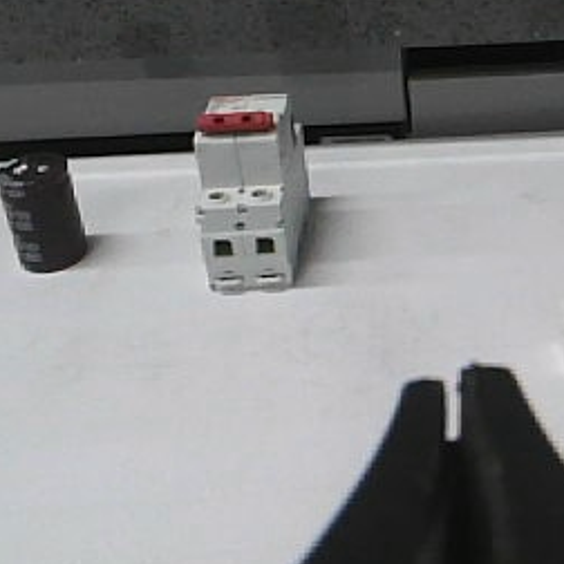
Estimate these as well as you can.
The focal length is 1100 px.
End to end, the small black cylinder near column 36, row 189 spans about 5.3 cm.
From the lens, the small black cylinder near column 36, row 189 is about 47.6 cm away.
